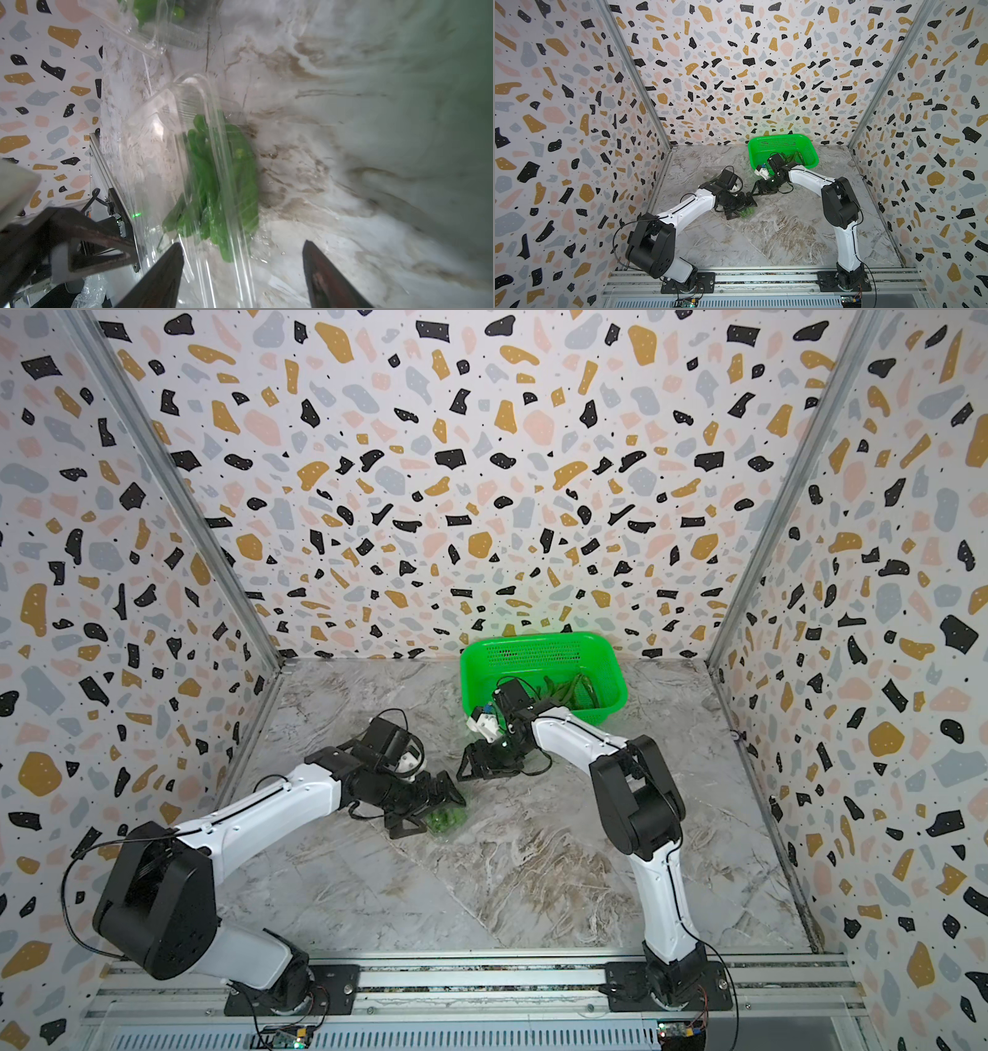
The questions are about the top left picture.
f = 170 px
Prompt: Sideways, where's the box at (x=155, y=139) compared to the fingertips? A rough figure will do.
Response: Left by 14 centimeters.

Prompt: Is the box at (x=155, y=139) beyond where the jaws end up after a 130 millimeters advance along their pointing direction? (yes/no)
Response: Yes.

